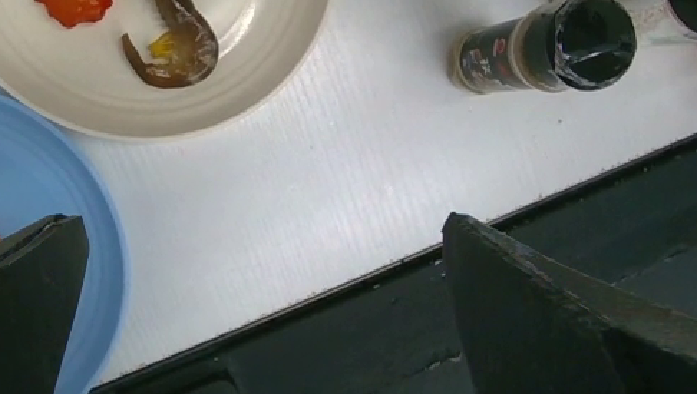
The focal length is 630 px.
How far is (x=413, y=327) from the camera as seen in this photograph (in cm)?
39.2

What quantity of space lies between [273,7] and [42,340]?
0.25m

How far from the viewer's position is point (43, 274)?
0.386 feet

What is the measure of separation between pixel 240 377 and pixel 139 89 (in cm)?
17.5

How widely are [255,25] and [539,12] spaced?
14.2 centimetres

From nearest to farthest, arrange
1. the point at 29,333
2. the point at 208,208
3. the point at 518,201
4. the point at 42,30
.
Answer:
1. the point at 29,333
2. the point at 42,30
3. the point at 208,208
4. the point at 518,201

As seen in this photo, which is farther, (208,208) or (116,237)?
(208,208)

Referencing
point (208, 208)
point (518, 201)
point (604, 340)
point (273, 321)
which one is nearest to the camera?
point (604, 340)

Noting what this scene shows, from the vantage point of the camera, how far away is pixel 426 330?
39.5 centimetres

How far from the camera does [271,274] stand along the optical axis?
0.36 m

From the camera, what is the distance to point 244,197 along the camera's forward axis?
0.35 meters

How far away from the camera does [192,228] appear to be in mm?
342

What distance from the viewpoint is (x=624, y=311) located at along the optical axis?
0.09 meters

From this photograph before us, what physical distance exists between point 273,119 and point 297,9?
62mm

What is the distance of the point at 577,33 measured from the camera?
0.883 feet

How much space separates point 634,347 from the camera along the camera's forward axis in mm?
79

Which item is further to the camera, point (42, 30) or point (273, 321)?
point (273, 321)

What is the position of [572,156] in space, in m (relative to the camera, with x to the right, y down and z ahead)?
(0.137, -0.026, 0.403)

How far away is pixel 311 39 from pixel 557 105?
0.540 ft

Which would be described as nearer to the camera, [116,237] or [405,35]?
[116,237]

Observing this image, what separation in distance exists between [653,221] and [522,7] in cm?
16.5

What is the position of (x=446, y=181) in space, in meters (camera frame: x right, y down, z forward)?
(0.057, -0.010, 0.381)

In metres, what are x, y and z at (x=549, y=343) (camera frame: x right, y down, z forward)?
(0.029, 0.021, 0.099)
